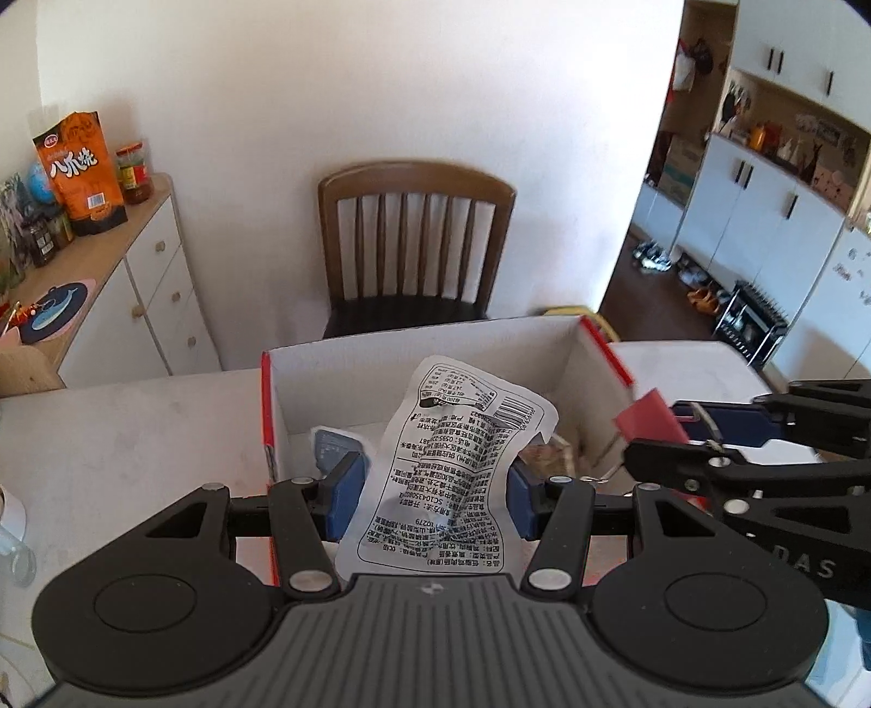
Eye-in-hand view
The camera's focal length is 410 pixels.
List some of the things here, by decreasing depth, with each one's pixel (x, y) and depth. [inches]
- white cabinet: [655, 217]; 92.1 in
- shoe: [659, 262]; 87.9 in
- shoe: [694, 277]; 84.4 in
- shoe: [710, 305]; 76.6 in
- white cabinet: [717, 188]; 69.0 in
- white cabinet: [761, 206]; 58.4 in
- brown wooden chair: [418, 299]; 42.2 in
- white drawer cabinet: [146, 321]; 25.2 in
- glass jar: [135, 181]; 25.2 in
- white cabinet: [114, 343]; 20.2 in
- white box: [355, 383]; 13.0 in

